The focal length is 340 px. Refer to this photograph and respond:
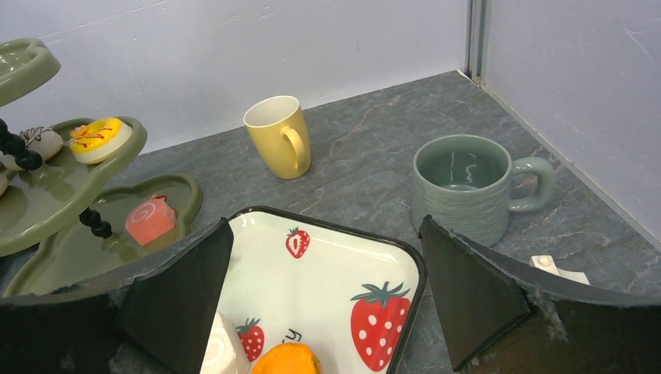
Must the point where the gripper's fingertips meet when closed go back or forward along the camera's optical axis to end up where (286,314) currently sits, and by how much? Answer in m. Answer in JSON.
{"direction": "forward", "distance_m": 0.191}

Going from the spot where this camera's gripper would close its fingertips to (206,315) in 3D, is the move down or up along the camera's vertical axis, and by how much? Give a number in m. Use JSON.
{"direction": "down", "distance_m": 0.028}

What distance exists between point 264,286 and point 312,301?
0.197 ft

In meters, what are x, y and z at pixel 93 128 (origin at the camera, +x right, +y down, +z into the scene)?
(-0.282, -0.071, 0.399)

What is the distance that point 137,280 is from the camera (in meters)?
0.080

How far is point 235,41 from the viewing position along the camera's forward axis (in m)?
0.590

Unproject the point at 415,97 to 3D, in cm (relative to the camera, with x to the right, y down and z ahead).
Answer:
(15.4, -16.2, 59.5)

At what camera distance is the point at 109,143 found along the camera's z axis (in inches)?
15.01

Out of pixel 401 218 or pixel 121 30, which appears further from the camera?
pixel 121 30

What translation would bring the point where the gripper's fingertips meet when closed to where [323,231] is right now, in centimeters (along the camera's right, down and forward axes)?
(-0.4, 3.5, 25.3)

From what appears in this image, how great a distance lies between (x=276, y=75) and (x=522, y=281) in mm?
621

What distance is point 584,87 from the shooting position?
40.9cm

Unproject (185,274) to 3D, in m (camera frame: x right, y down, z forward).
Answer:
(-0.043, 0.026, 0.102)

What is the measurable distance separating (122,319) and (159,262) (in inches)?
0.93

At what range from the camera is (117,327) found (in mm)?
70

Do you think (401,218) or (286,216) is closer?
(401,218)

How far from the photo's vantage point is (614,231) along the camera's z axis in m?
0.328

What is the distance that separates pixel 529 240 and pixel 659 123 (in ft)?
0.543

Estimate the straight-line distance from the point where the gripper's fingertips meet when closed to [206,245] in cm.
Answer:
5.2

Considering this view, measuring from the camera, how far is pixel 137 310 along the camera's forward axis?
77 millimetres

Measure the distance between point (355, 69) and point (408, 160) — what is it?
261 millimetres

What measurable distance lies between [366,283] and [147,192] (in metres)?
0.418

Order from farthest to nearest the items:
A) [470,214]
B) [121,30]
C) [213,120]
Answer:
[213,120] → [121,30] → [470,214]

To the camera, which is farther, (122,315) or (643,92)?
(643,92)

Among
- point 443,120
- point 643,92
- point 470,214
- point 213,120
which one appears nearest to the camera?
point 470,214

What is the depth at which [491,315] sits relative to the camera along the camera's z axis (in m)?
0.085

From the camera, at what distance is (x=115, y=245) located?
47.1cm
